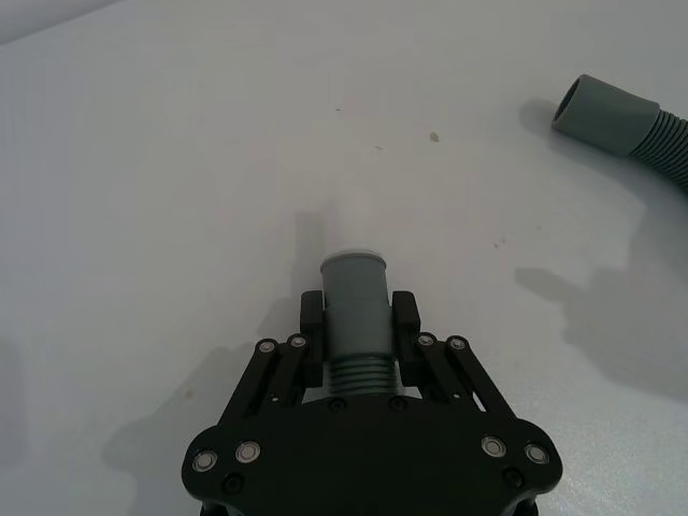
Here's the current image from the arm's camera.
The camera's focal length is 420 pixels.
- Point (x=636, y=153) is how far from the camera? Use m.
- 0.222m
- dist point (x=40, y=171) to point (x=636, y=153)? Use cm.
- 30.2cm
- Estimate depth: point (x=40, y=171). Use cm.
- 20.1cm
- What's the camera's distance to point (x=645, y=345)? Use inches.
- 7.3in
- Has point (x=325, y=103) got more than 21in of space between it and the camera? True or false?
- False
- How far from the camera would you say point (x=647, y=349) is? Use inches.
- 7.3in
